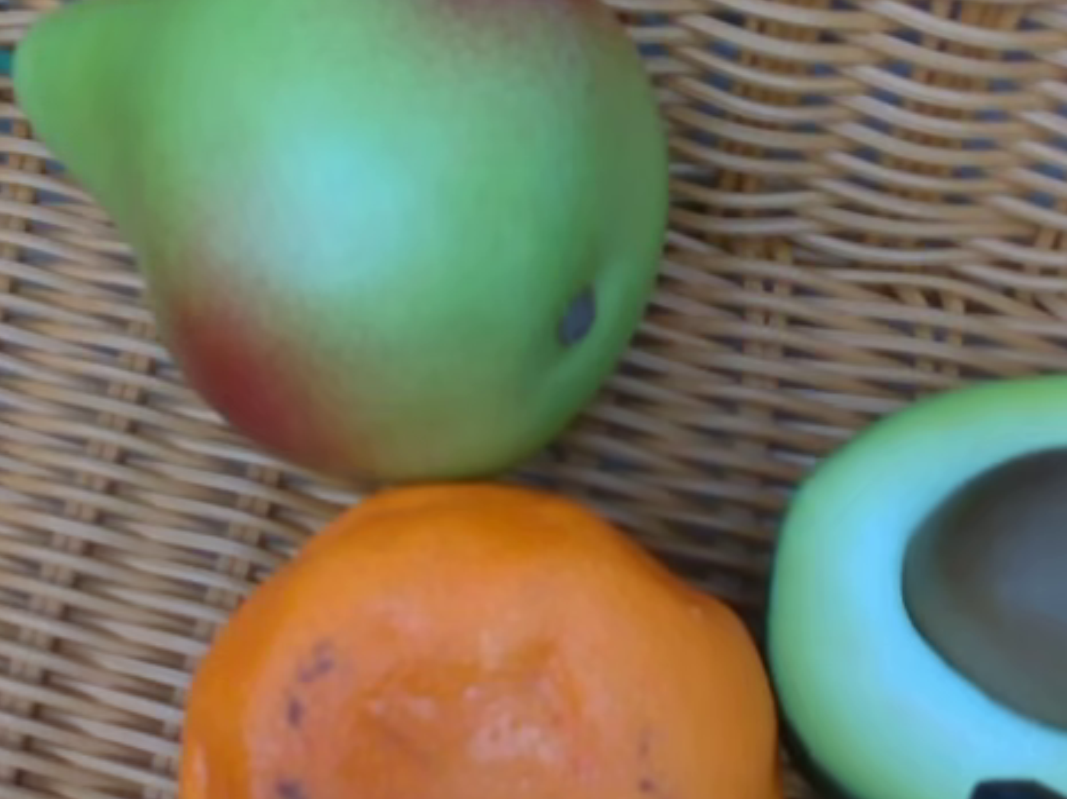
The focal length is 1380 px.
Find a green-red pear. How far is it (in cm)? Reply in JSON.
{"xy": [365, 204], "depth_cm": 14.3}
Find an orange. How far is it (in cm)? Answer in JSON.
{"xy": [484, 761], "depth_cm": 14.8}
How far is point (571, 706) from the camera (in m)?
0.148
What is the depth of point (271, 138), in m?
0.144
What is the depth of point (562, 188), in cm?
14.9
